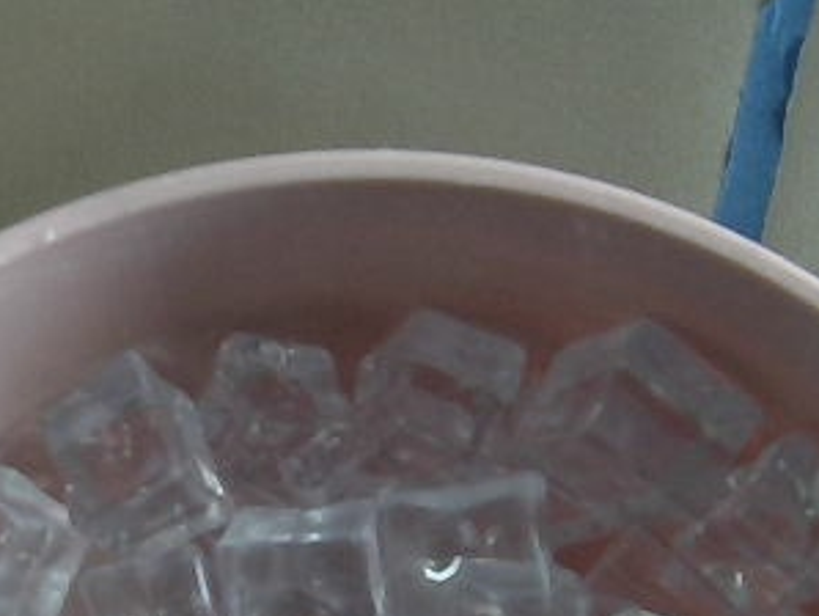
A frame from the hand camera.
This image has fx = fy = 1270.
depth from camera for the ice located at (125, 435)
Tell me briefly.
The estimated depth of the ice located at (125, 435) from the camera is 19.7 centimeters.
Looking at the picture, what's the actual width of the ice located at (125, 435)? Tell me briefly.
Width-wise, the ice located at (125, 435) comes in at 2.3 centimeters.
